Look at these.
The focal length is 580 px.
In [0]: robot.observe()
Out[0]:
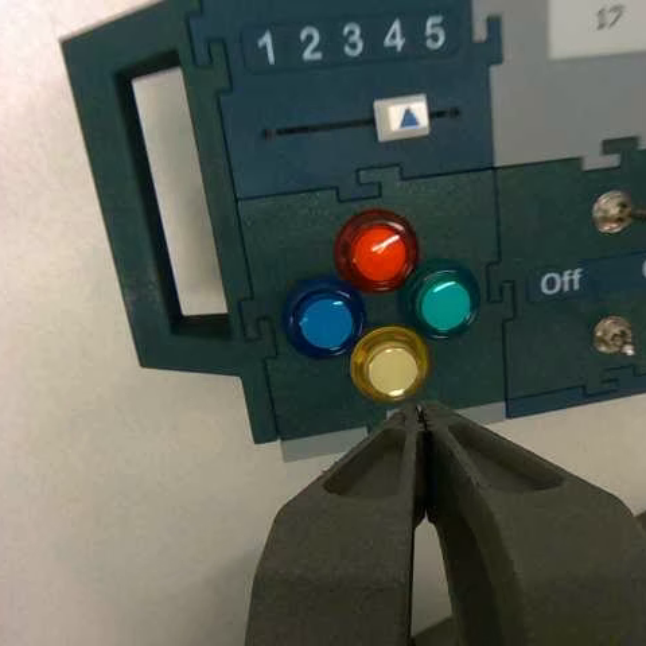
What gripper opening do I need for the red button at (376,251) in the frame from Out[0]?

~3.2 cm.

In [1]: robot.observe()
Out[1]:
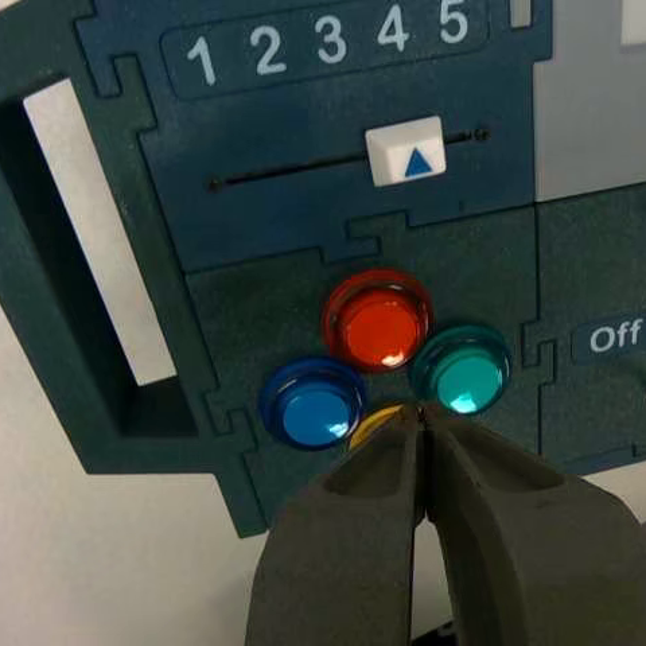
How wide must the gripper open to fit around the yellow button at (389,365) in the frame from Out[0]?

~3.2 cm.

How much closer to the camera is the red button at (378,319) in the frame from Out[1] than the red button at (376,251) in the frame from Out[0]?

5.6 cm.

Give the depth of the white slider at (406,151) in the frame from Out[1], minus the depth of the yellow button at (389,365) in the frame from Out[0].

-9.6 cm.

